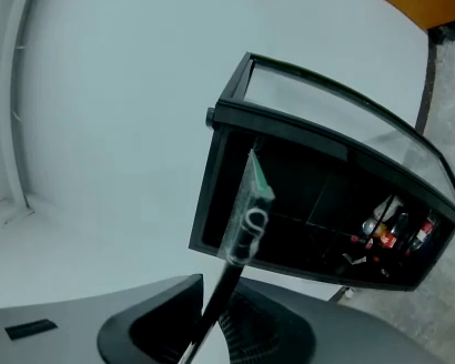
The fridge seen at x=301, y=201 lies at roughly 69.6 centimeters from the camera.
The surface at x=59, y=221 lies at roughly 96.5 centimeters from the camera.
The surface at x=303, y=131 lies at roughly 28.6 centimeters from the camera.
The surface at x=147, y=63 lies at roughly 61.5 centimeters from the camera.
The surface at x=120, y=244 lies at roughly 95.3 centimeters from the camera.
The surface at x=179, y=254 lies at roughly 91.8 centimeters from the camera.
